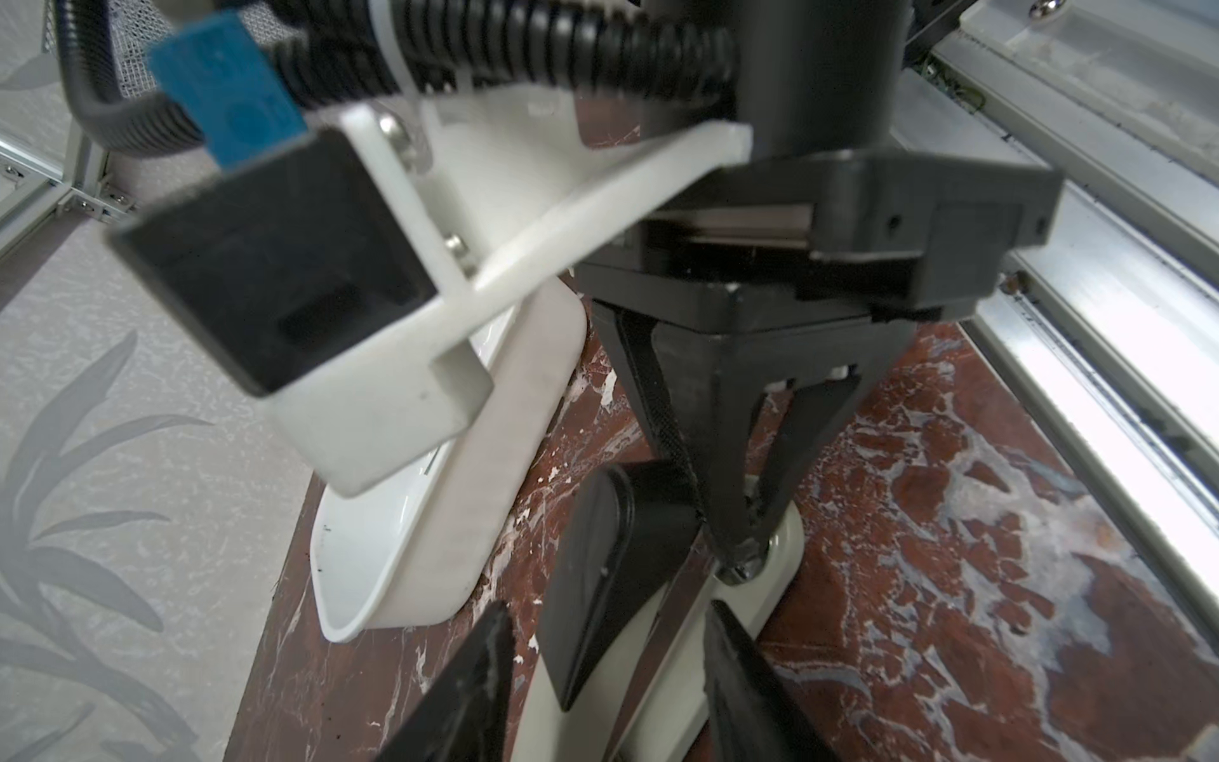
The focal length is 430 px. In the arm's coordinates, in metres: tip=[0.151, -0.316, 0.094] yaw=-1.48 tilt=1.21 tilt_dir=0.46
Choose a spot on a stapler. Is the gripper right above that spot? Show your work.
Stapler: pixel (613, 561)
Where the gripper would land: (775, 647)
Offset right in the picture ≈ -0.006 m
Offset up in the picture ≈ 0.015 m
Picture right, in the arm's axes = (cos(yaw), sin(yaw)) = (cos(-1.48), sin(-1.48)) = (0.091, -0.996)
Picture up, in the arm's axes = (-sin(yaw), cos(yaw)) = (0.996, 0.091)
Move = offset right × picture right + offset up × picture up = -0.006 × (0.091, -0.996) + 0.015 × (0.996, 0.091) = (0.014, 0.007) m
Goal = tip + move = (0.151, -0.316) + (0.014, 0.007) = (0.165, -0.309) m
Length of the move = √(0.014² + 0.007²) = 0.016 m
Lined up (within 0.02 m)? 0.016 < 0.02, so yes
